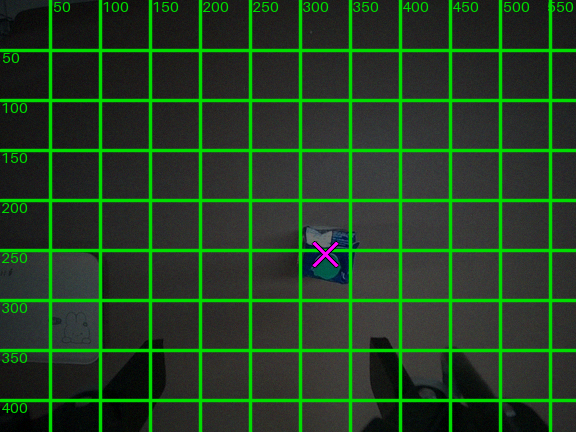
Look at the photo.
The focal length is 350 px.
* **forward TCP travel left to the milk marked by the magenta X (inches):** 10.4
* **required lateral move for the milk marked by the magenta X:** right
